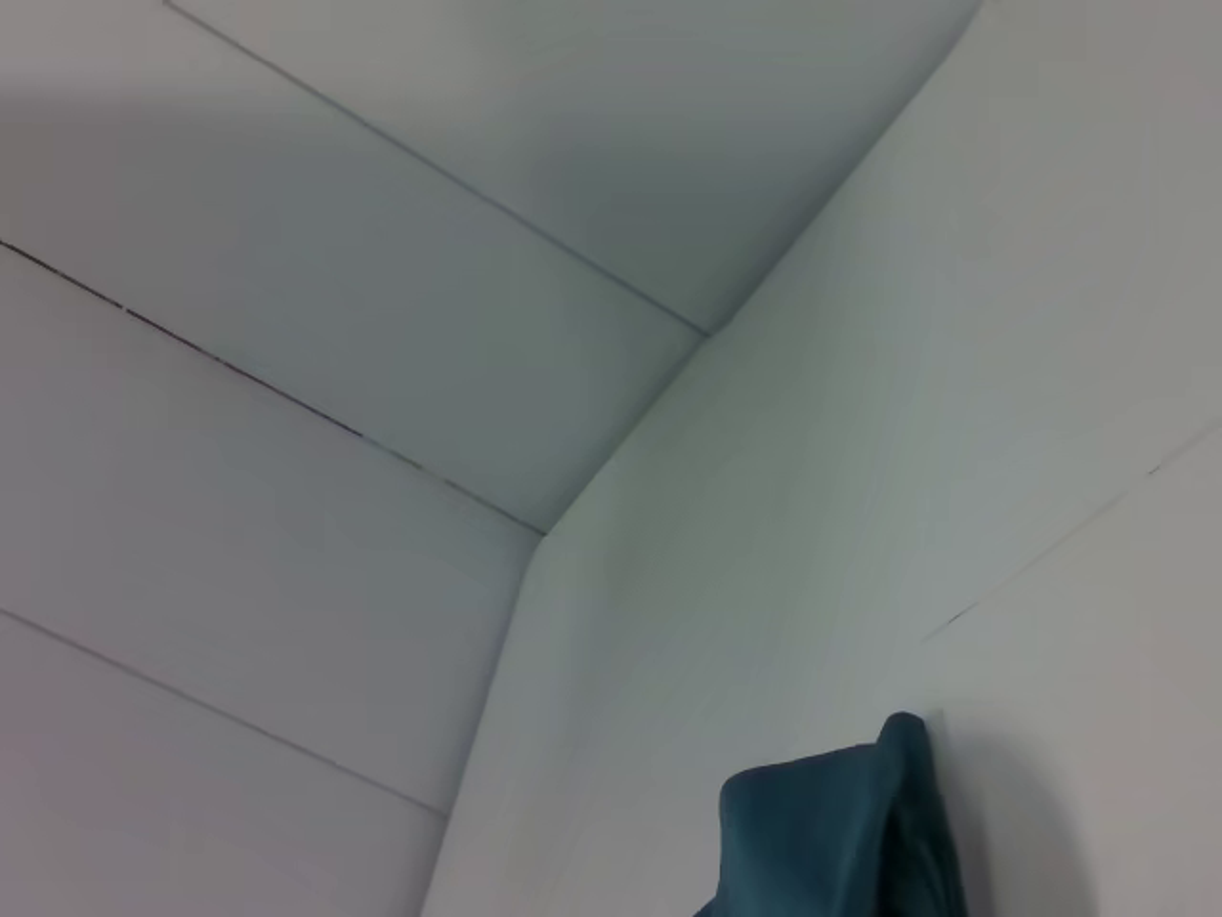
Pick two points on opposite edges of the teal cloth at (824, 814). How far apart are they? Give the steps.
Actual span ≈ 9.2 cm
Edge pixels: (720, 814), (944, 814)
Span in pixels = 944 − 720 = 224 px
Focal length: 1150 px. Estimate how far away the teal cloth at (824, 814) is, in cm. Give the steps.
Distance = focal length × actual span ÷ span in pixels = 1150 × 9.2 ÷ 224 = 47.2 cm
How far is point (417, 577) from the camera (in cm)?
126.8
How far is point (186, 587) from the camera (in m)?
1.134
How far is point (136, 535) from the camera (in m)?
1.138
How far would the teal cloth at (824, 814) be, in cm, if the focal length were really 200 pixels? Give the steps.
Distance = focal length × actual span ÷ span in pixels = 200 × 9.2 ÷ 224 = 8.2 cm
